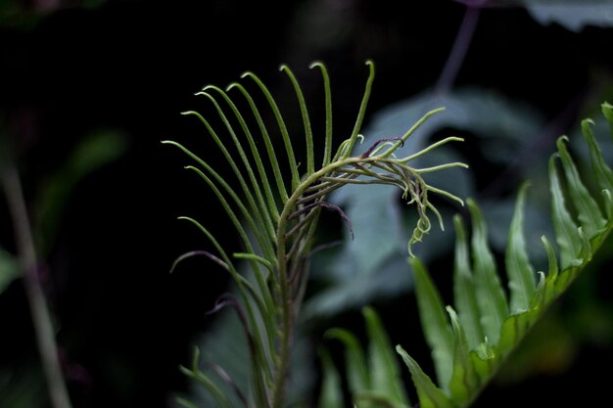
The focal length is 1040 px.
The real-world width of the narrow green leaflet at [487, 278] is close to 8 mm.
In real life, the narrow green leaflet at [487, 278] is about 45 mm long.
